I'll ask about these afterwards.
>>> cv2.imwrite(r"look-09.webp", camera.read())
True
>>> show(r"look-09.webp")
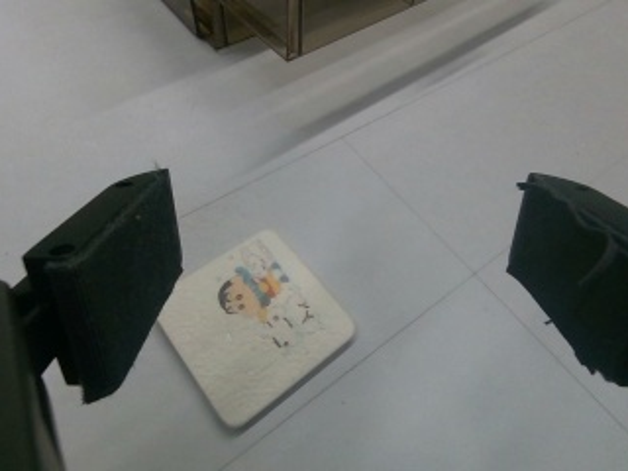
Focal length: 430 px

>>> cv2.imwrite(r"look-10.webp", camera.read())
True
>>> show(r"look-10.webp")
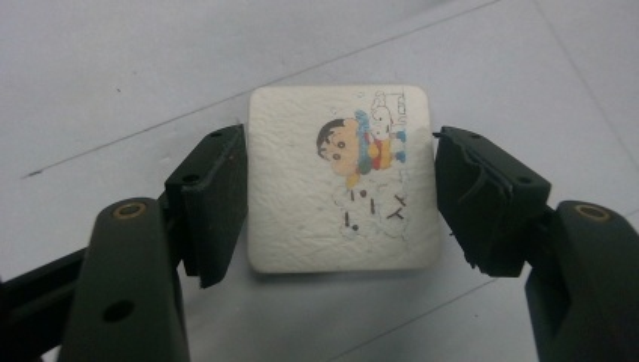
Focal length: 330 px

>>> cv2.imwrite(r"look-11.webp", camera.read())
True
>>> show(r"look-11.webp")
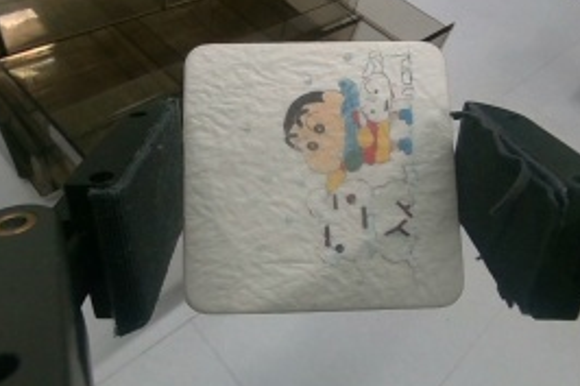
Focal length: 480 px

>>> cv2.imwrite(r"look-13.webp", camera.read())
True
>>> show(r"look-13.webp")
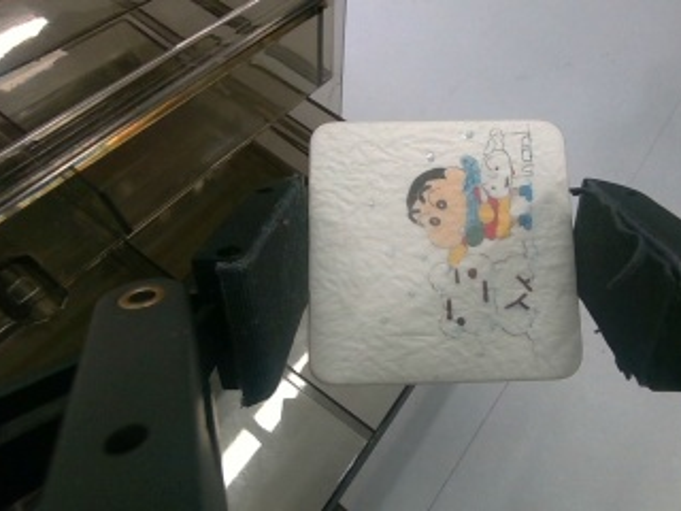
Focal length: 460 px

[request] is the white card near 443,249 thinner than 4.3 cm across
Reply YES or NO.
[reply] NO
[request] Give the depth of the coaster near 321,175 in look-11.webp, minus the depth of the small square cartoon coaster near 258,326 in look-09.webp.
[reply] -4.9 cm
